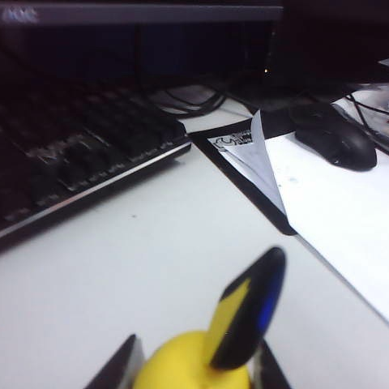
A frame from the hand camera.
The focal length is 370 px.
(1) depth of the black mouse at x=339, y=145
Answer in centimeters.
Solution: It's about 44.4 cm away.
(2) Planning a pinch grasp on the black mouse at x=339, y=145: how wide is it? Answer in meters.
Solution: About 0.057 m.
